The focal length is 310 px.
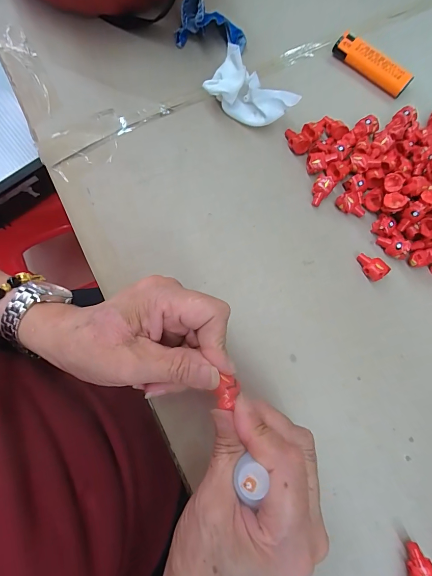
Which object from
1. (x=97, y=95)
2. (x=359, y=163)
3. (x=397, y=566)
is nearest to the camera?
(x=397, y=566)

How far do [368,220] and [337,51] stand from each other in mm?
178

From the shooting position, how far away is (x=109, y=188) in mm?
290

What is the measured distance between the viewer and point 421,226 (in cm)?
26.0

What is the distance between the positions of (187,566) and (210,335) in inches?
4.73

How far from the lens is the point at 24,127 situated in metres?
0.63

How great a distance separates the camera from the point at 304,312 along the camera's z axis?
260mm

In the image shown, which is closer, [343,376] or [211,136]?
[343,376]

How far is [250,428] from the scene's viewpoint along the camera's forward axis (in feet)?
0.56

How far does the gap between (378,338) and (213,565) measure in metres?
0.19

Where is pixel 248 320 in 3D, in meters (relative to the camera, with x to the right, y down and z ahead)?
(0.026, 0.027, 0.257)

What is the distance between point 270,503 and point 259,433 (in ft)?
0.10

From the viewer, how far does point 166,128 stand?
299 mm

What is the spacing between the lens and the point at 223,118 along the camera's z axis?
11.83 inches

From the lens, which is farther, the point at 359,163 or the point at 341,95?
the point at 341,95

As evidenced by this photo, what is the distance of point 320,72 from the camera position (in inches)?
12.41

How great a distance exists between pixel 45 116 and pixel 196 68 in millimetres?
157

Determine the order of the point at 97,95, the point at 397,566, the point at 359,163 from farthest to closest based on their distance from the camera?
the point at 97,95
the point at 359,163
the point at 397,566

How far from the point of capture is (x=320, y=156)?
27.5 cm

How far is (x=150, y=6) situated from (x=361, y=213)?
297 millimetres

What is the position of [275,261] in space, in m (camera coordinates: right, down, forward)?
(0.051, -0.023, 0.269)

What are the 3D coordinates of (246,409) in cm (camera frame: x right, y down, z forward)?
(1.8, 6.9, 18.0)

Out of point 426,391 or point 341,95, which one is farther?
point 341,95
